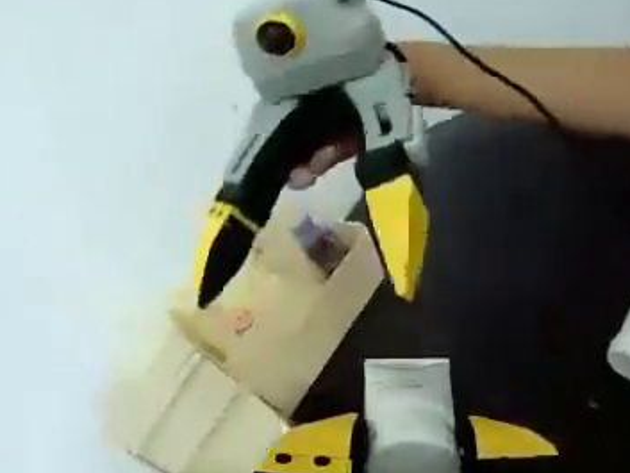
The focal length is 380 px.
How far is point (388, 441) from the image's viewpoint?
9.1 cm

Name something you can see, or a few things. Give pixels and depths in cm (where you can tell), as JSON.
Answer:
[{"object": "pale wooden drawer box", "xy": [281, 325]}, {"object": "white cosmetic tube", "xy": [409, 427], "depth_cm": 9.3}, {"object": "black table", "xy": [538, 266], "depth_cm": 25.2}]

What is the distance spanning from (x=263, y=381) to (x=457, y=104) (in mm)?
304

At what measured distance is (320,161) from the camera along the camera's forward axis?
0.223 meters

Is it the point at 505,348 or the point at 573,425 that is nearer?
the point at 573,425

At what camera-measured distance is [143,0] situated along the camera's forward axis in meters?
0.527

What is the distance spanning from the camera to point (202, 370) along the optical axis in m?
0.331

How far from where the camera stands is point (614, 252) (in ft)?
0.651

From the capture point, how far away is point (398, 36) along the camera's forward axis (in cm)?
63.1

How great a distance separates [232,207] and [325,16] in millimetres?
111

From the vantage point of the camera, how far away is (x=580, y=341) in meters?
0.178

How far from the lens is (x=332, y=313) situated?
39.4cm

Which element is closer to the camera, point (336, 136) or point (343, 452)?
point (343, 452)

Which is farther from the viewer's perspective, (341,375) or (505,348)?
(341,375)

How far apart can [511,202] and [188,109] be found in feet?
1.625

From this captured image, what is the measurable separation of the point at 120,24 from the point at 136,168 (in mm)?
263

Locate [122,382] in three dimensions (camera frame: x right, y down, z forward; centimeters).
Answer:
(-30.2, 20.9, 48.6)

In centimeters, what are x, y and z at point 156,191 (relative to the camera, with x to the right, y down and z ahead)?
(-24.5, -6.7, 54.0)
